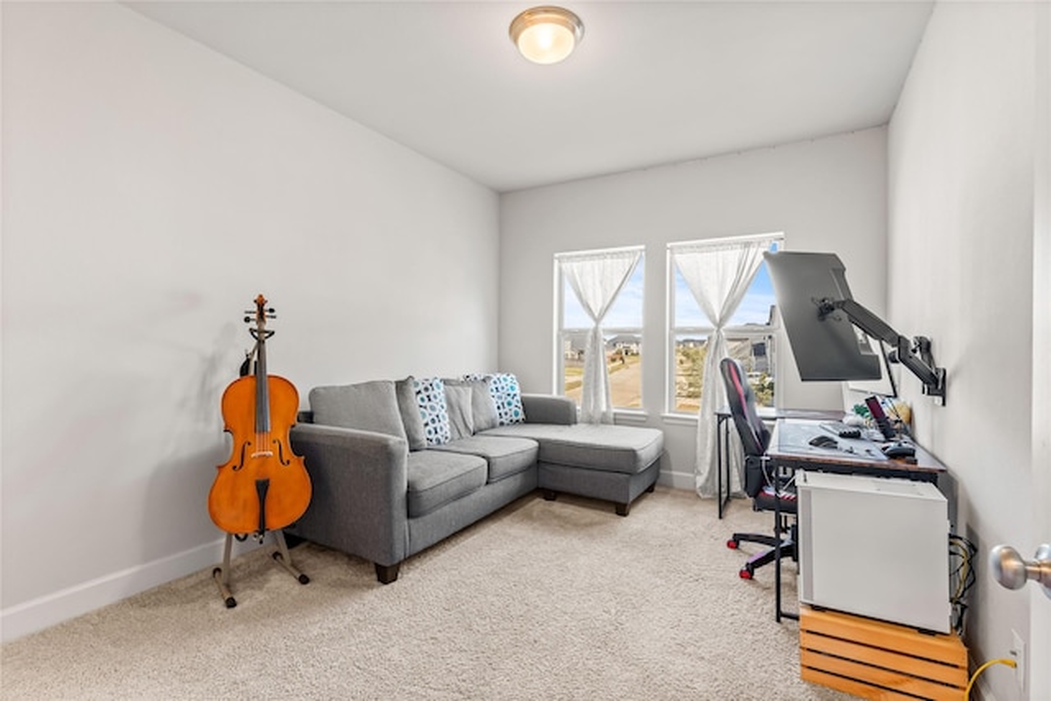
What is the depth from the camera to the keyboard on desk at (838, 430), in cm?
252.0
